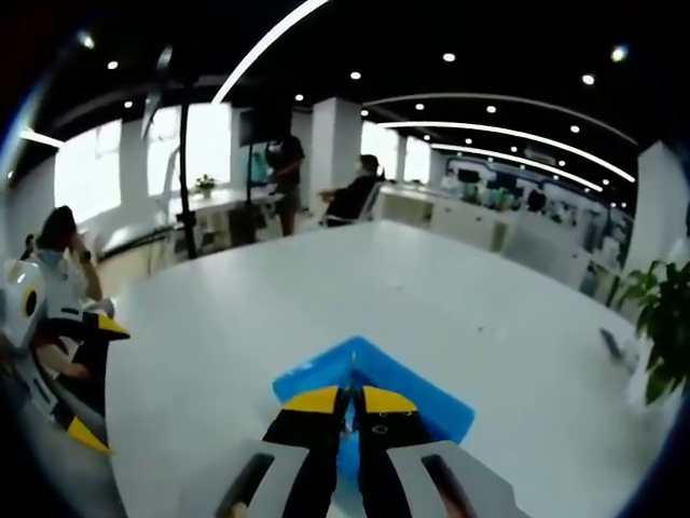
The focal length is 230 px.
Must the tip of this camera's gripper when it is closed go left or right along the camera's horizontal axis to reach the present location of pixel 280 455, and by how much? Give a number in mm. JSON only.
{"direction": "left", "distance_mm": 23}

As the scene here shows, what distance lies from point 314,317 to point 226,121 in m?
4.437

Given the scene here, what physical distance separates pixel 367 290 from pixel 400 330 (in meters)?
0.138

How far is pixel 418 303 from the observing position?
0.442 metres

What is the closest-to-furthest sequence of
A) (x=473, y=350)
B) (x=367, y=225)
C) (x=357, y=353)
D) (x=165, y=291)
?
(x=357, y=353) → (x=473, y=350) → (x=165, y=291) → (x=367, y=225)

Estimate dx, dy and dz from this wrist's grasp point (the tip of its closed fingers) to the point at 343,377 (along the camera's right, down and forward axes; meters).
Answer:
(-0.010, 0.068, 0.144)

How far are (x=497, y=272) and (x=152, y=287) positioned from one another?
0.990 metres

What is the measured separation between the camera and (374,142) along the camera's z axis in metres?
4.671

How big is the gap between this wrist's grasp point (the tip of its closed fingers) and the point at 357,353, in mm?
146

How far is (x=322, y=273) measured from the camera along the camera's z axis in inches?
21.50

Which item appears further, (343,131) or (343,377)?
(343,131)

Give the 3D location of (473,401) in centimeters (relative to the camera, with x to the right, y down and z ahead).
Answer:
(16.2, 16.4, 22.9)

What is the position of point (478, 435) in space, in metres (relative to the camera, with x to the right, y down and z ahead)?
(0.150, 0.186, 0.183)

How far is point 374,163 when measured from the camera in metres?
1.662

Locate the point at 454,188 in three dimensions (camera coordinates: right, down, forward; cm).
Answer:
(246.8, -200.8, 463.3)

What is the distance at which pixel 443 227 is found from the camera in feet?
8.070

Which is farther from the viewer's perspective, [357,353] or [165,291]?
[165,291]

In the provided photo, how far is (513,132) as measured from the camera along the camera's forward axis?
2825 millimetres

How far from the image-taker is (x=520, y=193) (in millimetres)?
3775

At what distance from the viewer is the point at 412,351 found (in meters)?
0.321

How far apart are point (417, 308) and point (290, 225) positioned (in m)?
2.456

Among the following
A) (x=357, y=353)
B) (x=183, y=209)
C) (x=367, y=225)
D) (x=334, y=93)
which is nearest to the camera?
(x=357, y=353)

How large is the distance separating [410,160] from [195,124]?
199.24 inches

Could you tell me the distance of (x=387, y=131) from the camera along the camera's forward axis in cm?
475.3

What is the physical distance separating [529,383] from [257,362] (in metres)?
0.411

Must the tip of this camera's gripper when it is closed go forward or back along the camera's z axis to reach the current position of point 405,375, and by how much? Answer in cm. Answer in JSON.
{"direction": "forward", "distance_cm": 9.7}

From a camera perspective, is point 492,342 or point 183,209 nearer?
point 492,342
